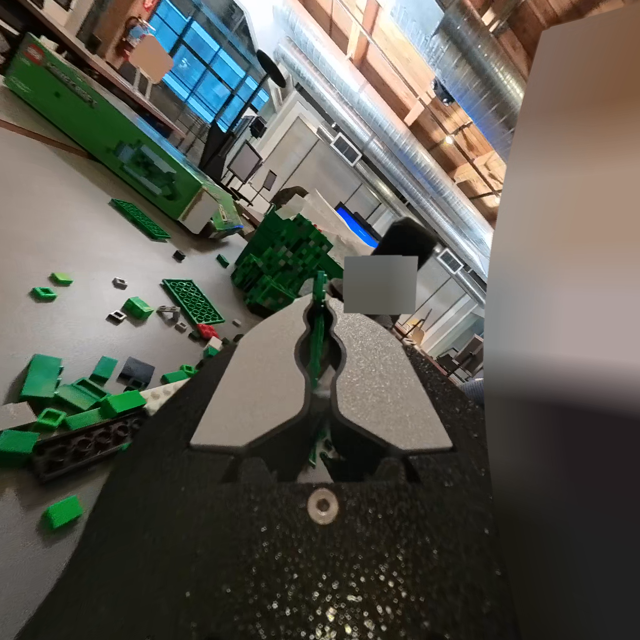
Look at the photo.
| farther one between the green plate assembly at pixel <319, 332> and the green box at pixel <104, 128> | The green box. |
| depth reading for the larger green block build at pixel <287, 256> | 15.1 inches. |
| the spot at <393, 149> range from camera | 177.0 inches. |
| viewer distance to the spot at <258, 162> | 103.9 inches. |
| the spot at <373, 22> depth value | 136.0 inches. |
